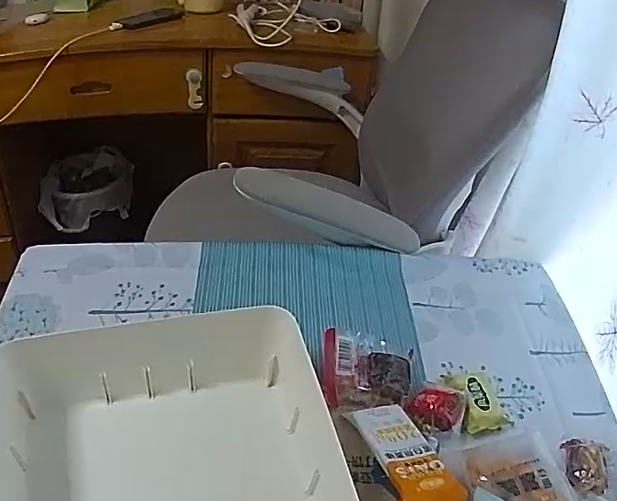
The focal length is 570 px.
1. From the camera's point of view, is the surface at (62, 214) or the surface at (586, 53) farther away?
the surface at (62, 214)
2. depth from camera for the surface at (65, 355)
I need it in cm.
47.1 cm
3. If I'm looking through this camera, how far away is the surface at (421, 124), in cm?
82.2 cm
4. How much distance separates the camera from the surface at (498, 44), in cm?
71.9 cm
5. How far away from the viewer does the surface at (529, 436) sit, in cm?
54.2 cm
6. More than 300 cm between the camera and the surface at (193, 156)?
no
